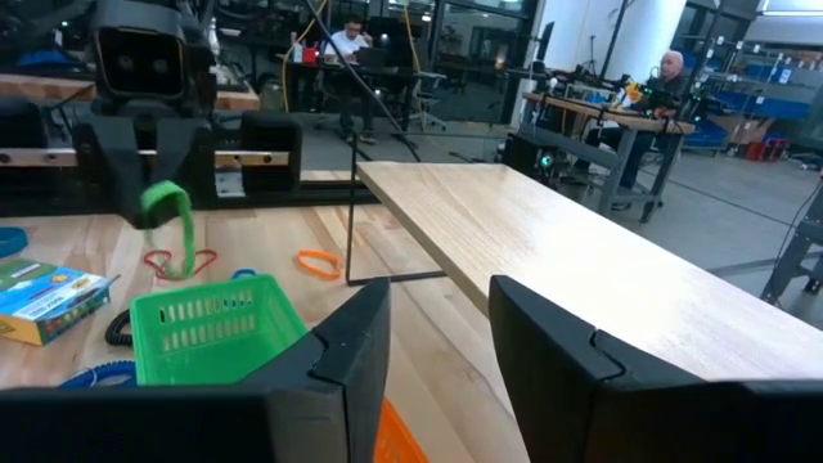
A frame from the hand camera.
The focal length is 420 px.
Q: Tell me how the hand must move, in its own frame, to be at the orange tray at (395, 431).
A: 1.9 centimeters to the left, 15.2 centimeters down and 10.1 centimeters forward from the fingertips.
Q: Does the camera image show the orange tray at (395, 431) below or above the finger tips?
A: In the camera image, the orange tray at (395, 431) is below the finger tips.
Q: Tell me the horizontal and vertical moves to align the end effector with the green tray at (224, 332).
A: Correction is 17.3 centimeters to the left and 15.7 centimeters down.
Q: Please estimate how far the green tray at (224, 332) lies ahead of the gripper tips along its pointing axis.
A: 21.4 centimeters in the pointing direction.
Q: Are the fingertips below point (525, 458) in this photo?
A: No.
